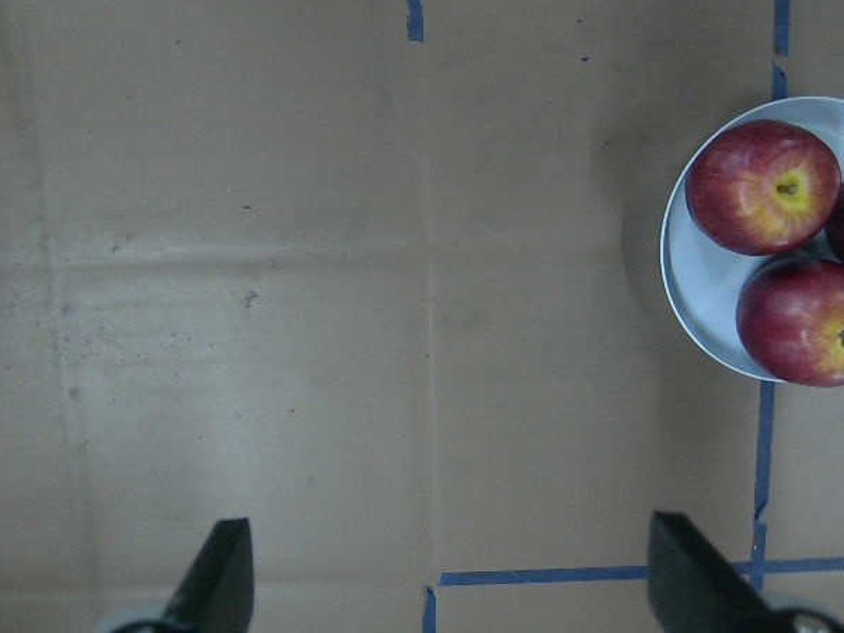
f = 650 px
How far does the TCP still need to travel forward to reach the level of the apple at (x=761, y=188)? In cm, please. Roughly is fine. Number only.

21

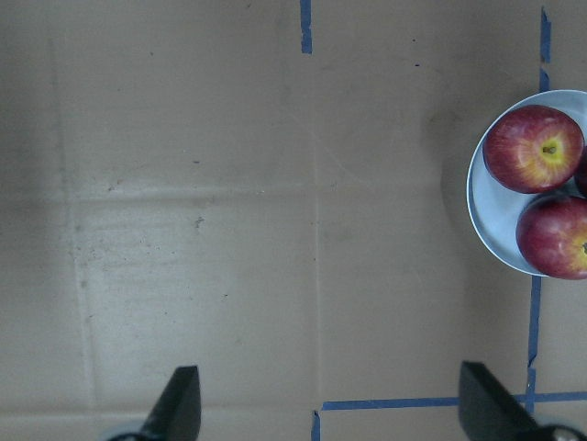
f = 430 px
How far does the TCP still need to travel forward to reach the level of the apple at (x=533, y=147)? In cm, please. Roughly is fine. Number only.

21

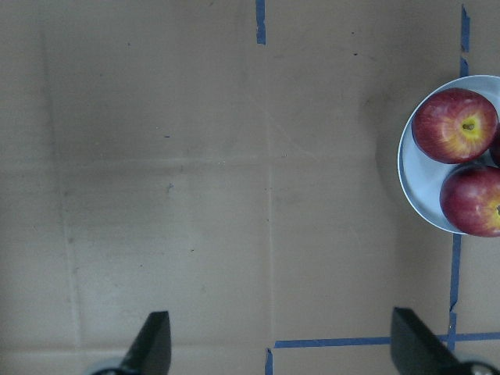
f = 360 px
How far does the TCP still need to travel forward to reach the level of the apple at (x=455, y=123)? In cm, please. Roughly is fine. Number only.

21

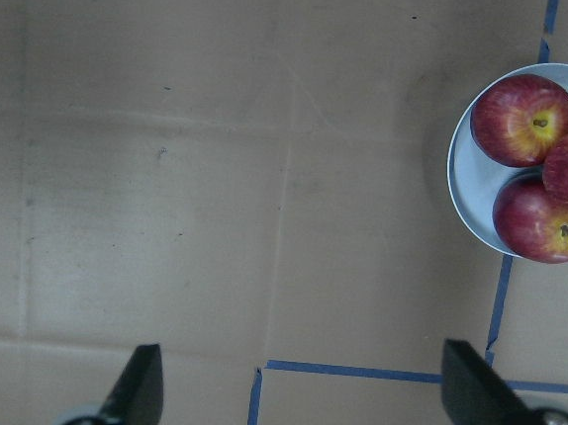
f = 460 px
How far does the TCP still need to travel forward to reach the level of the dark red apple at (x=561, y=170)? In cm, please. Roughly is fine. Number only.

21

